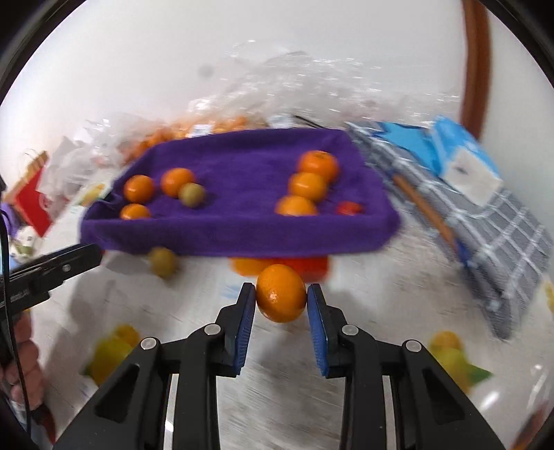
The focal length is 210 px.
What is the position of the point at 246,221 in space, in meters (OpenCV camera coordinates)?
(-0.026, -0.010, 0.155)

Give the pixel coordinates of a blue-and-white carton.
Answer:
(464, 162)

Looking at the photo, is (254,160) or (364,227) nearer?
(364,227)

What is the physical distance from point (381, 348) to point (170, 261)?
0.517ft

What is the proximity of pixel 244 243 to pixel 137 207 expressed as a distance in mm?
131

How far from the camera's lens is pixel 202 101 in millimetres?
377

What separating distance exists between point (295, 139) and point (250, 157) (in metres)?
0.072

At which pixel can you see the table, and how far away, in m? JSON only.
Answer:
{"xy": [277, 397], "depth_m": 0.100}

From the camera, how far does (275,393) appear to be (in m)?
0.102

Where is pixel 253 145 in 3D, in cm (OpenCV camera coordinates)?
(-4.2, -13.7, 30.3)

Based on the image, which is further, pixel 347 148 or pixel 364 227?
pixel 347 148

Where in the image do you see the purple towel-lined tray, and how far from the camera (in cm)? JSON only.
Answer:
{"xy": [239, 235], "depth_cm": 16.1}

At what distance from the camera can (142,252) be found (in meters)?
0.180

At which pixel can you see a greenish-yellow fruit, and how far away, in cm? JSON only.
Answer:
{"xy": [191, 194], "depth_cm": 20.9}

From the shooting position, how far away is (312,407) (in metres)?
0.094

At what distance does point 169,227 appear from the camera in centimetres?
16.1

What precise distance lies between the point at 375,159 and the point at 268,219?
173 millimetres

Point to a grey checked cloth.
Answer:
(499,242)

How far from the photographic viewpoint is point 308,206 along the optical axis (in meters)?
0.170

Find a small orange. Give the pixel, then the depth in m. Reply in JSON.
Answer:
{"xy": [281, 293], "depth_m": 0.111}

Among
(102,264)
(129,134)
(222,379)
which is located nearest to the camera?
(222,379)

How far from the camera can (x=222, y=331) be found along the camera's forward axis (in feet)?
0.244

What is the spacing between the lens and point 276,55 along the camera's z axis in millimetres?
328
